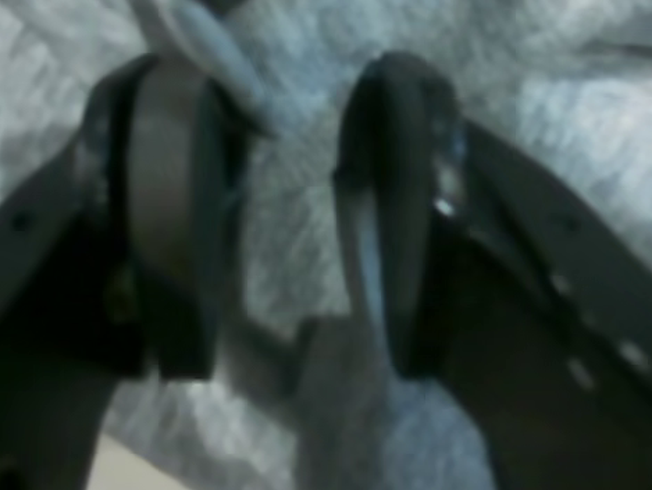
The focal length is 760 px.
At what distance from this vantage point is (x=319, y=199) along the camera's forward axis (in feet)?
0.370

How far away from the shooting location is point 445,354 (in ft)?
0.310

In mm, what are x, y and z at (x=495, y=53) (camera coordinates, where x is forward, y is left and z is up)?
(107, -24, 28)

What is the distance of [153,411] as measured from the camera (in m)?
0.125

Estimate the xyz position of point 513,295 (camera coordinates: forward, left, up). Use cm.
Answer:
(7.5, -1.8, -0.5)

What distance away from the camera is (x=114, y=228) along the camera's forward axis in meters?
0.084

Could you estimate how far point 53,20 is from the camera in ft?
0.355

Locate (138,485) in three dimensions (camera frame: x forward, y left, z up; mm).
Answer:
(141, 33, -42)

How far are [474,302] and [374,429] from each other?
0.043 m

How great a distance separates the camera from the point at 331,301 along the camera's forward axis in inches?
4.64

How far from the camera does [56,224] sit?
80 mm

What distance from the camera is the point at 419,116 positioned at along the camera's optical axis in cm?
8.7

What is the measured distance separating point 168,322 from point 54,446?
0.66 inches

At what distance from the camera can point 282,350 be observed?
0.121 metres
